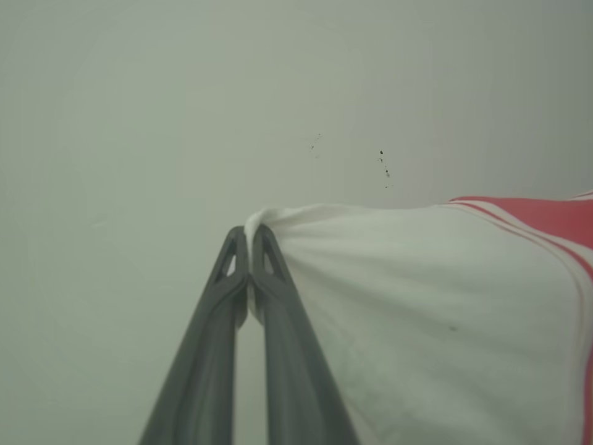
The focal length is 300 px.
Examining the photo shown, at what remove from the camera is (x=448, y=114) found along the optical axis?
429mm

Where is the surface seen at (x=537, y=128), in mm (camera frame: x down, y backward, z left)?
(-131, -440, -333)

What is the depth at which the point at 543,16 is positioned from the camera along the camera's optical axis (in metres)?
0.478

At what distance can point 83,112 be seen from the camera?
392 millimetres

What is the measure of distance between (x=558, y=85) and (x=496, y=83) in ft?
0.328

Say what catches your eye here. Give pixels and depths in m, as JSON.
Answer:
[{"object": "plain pale wall", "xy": [117, 124], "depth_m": 0.389}]

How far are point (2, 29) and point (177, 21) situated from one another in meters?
0.277

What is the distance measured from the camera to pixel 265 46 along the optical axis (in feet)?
1.376

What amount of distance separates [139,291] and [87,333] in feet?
0.314

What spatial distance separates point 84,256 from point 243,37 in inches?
14.96

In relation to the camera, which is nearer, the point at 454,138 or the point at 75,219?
the point at 75,219

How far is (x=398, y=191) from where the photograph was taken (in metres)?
0.419

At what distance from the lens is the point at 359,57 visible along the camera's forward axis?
0.424m

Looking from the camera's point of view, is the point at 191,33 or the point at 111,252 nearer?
the point at 111,252

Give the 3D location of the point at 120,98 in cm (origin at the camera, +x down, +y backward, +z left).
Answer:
(-17.6, -39.8, 24.9)

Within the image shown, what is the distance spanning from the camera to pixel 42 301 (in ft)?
1.207

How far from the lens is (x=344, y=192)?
0.411 metres
